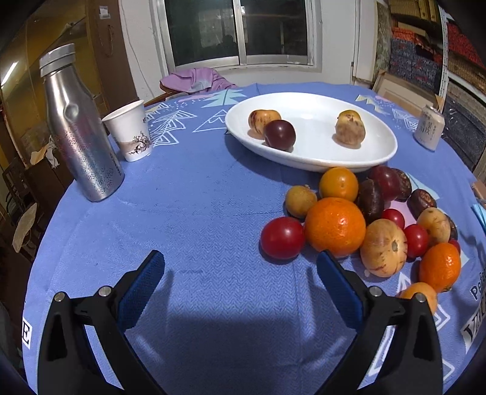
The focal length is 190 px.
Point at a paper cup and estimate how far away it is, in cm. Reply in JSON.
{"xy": [125, 124], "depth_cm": 21.4}
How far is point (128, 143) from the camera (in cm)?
23.7
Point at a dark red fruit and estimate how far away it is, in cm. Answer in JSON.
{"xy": [282, 238], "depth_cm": 12.2}
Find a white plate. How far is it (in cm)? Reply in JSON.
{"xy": [313, 114], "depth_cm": 30.1}
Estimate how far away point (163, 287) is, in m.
0.125
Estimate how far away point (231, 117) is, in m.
0.254
